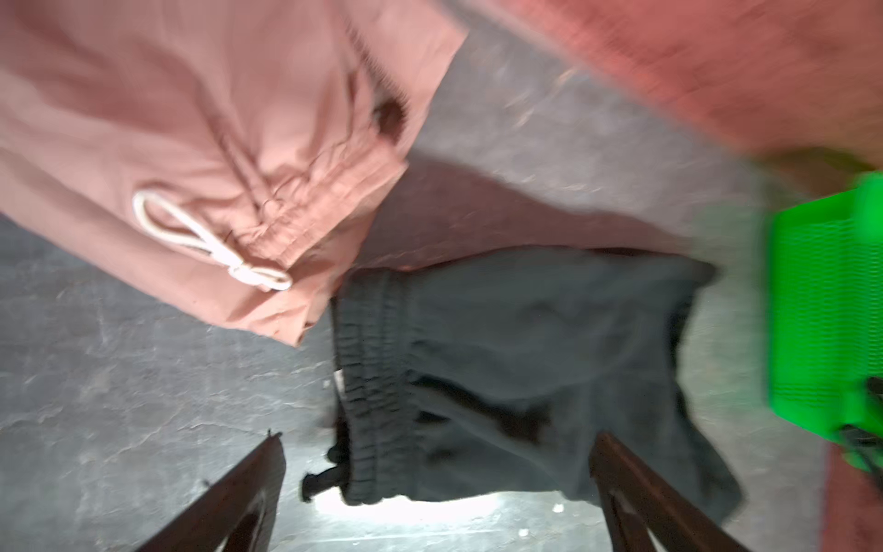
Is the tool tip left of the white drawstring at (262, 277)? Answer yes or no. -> No
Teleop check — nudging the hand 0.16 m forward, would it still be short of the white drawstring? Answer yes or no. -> No
